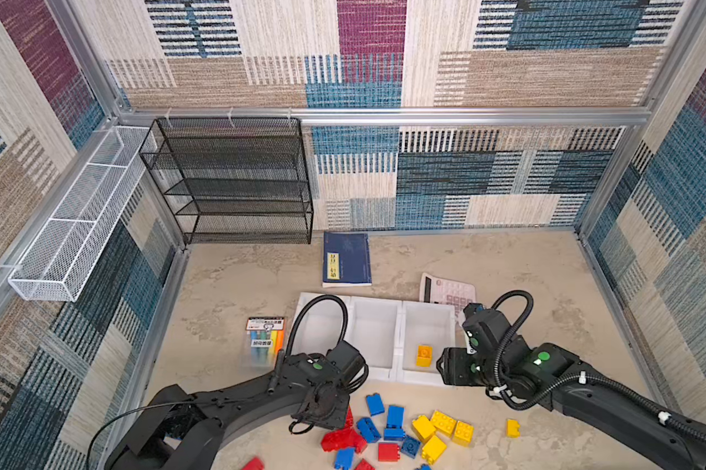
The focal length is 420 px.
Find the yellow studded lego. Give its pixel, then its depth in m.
(442, 422), 0.867 m
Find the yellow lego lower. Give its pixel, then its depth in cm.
(434, 449), 82.9 cm
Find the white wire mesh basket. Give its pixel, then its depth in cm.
(51, 266), 71.1 cm
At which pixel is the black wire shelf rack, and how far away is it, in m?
(225, 180), 1.113 m
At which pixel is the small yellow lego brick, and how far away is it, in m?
(514, 427), 0.865 m
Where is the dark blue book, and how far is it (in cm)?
(346, 254), 116.7 cm
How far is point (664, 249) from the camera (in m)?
0.939
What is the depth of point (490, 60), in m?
0.886
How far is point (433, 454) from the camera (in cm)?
81.9
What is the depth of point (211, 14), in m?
0.802
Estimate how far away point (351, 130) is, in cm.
101.7
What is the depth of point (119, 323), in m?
0.966
